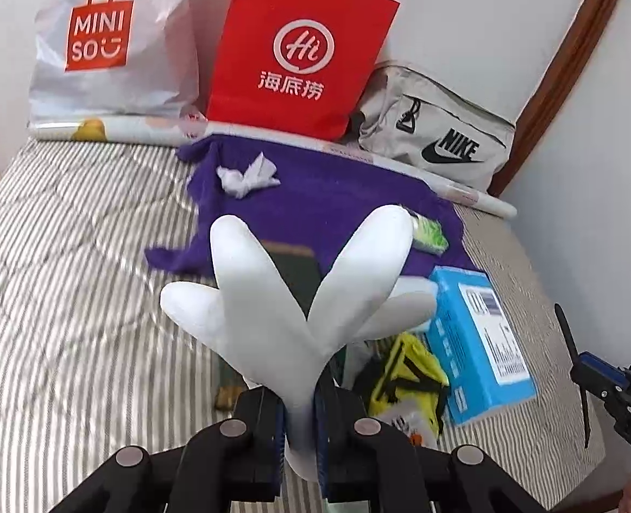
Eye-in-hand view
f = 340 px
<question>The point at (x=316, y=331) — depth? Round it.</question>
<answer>I'd say 10 cm.</answer>
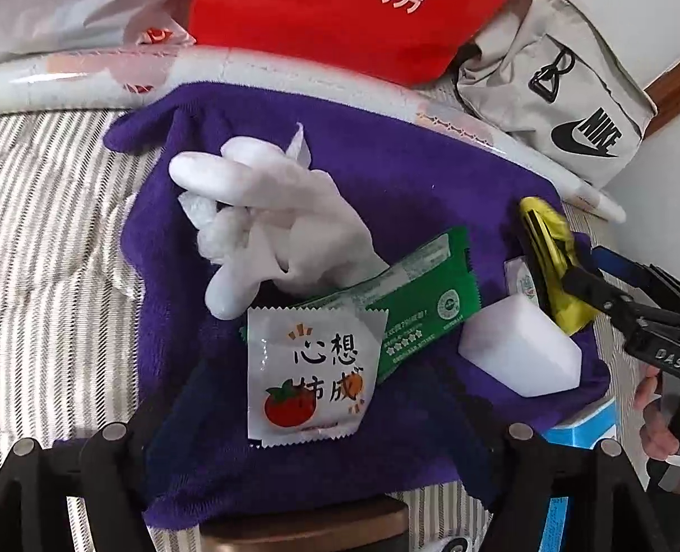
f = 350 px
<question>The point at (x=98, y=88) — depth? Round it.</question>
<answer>I'd say 14 cm.</answer>
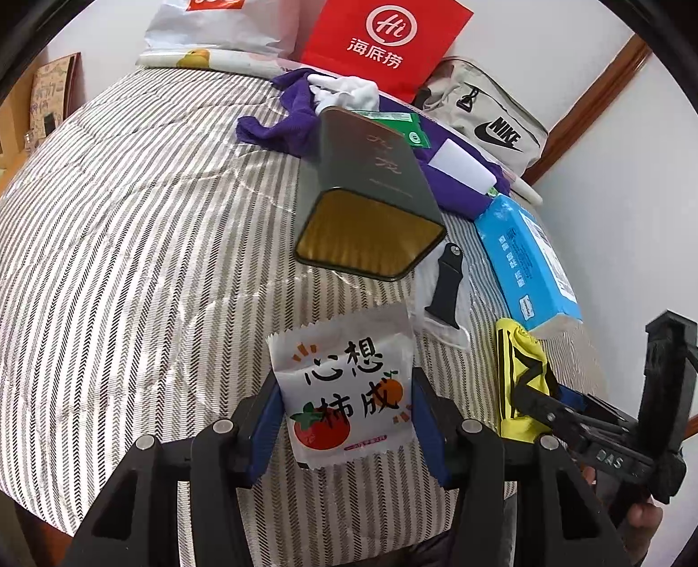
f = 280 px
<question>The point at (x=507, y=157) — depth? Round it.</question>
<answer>I'd say 49 cm.</answer>
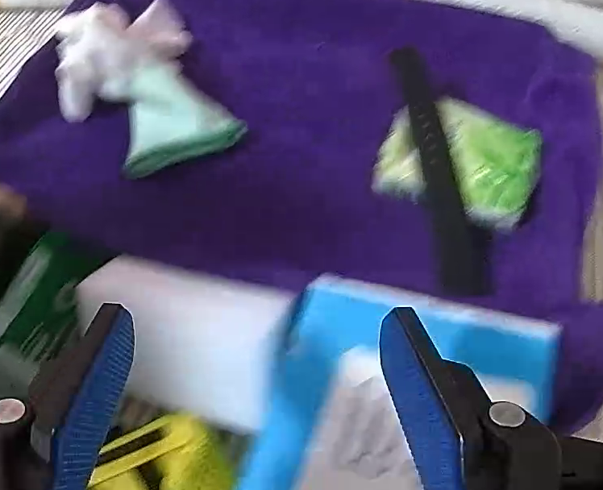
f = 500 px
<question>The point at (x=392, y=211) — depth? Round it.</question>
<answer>I'd say 24 cm.</answer>
